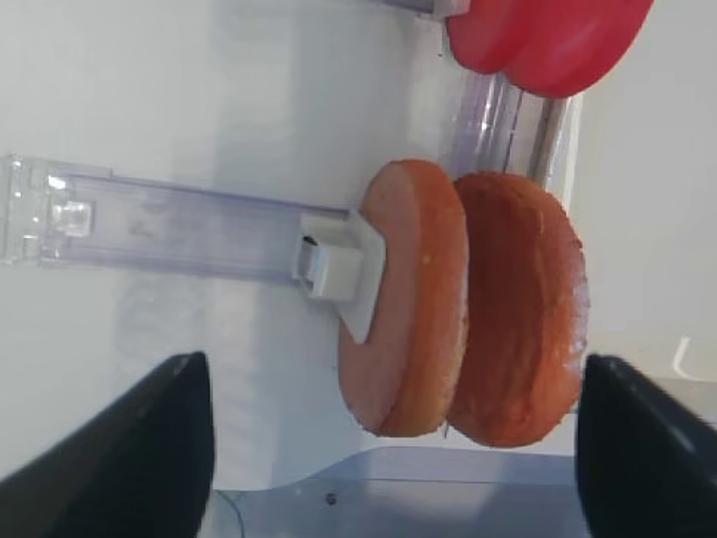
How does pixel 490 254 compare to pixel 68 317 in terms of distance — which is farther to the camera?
pixel 68 317

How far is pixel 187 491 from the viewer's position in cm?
11.1

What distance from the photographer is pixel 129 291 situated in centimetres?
28.6

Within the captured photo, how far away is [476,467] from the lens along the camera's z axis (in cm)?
59.9

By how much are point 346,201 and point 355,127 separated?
3.0 centimetres

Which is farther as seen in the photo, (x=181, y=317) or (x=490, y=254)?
(x=181, y=317)

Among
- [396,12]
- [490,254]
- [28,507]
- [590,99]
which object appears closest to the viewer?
[28,507]

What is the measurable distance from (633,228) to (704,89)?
0.069m

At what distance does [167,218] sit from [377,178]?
0.083 m

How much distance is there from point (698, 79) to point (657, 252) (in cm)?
8.0

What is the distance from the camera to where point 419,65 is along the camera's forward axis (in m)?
0.282

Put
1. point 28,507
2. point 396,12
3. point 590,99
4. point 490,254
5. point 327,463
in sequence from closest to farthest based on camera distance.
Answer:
point 28,507
point 490,254
point 396,12
point 590,99
point 327,463

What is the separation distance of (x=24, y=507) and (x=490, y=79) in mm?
249

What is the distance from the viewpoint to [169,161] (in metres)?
0.273

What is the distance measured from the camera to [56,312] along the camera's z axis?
0.282 metres

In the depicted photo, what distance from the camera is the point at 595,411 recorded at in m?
0.112

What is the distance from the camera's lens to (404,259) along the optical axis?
22.1 centimetres

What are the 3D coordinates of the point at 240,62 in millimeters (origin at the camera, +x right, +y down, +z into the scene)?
(-44, -77, 268)

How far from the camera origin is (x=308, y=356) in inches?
12.24

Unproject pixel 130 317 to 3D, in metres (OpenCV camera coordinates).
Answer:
(-0.088, 0.018, 0.289)

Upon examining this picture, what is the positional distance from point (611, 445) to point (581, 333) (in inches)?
4.59

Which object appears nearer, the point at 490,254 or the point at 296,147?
the point at 490,254

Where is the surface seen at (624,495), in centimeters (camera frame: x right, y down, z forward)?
(3.7, 3.1, 10.2)
